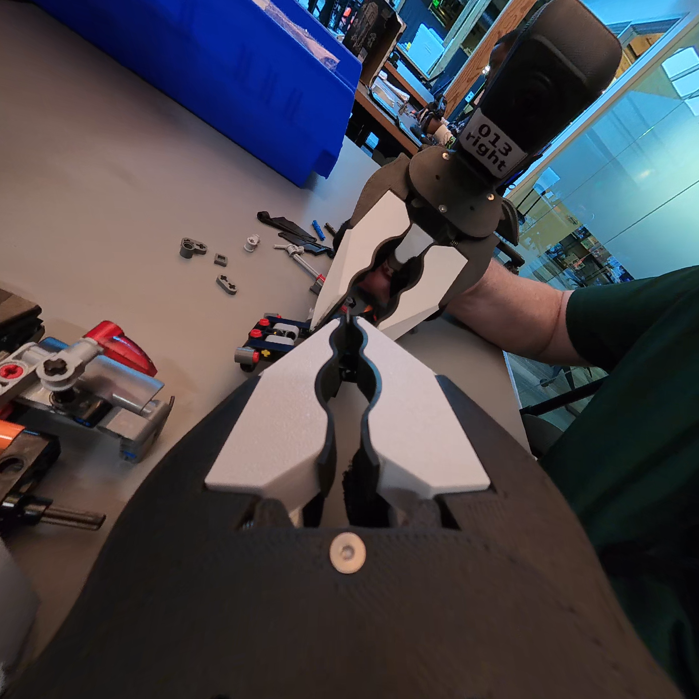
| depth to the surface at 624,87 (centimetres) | 285.1 |
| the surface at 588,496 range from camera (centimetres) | 26.8 |
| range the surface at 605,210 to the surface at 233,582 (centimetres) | 441.4 |
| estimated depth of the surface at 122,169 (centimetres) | 19.9 |
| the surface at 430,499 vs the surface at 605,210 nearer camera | surface at 430,499 |
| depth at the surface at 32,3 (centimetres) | 23.5 |
